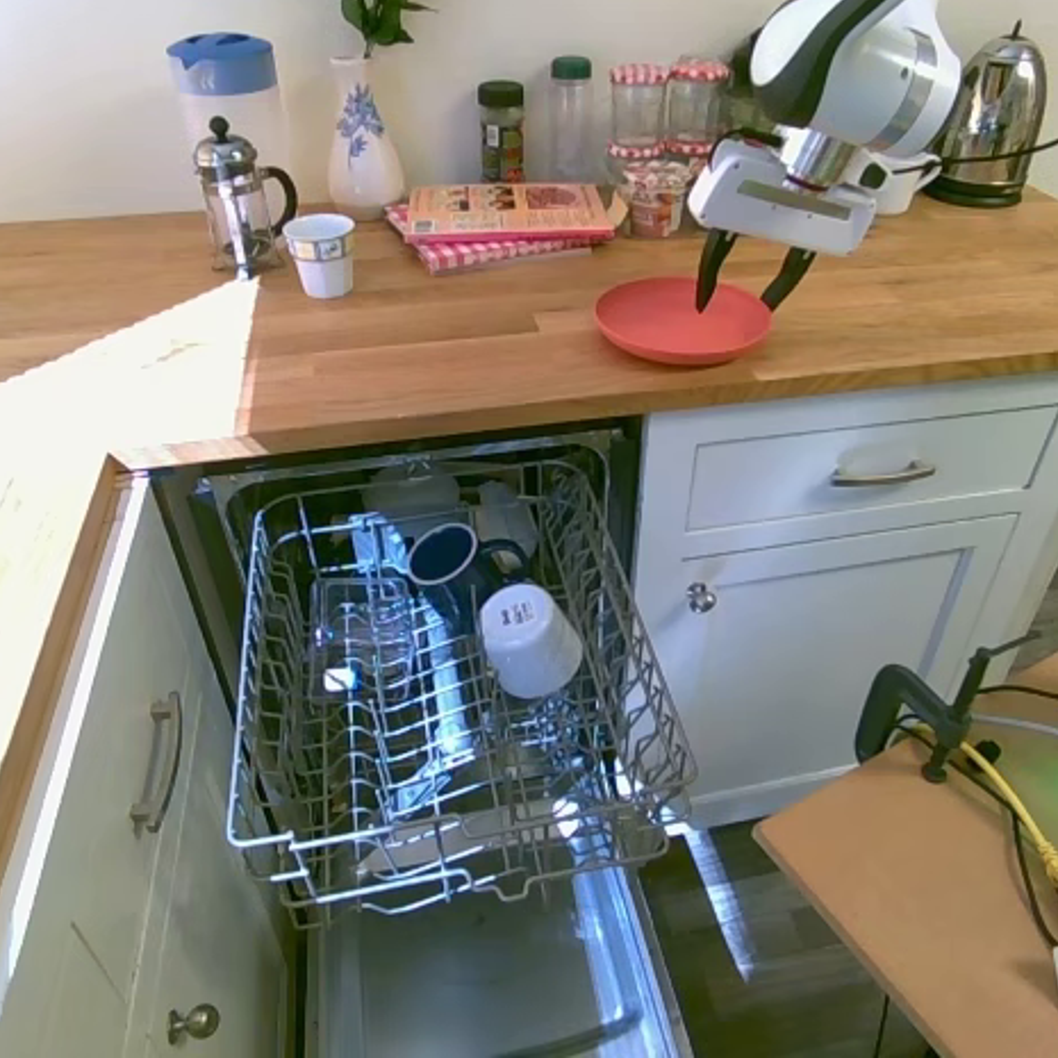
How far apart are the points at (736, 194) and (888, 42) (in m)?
0.20
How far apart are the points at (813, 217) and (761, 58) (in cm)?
22.2
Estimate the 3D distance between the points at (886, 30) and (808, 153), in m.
0.14
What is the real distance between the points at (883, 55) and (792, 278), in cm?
28.3
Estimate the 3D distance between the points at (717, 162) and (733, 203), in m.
0.04
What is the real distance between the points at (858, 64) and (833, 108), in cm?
3.5
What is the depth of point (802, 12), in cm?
70.5
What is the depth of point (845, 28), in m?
0.68
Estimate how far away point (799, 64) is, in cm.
70.9
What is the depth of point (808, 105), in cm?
73.3
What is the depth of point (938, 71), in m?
0.73
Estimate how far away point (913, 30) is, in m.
0.74
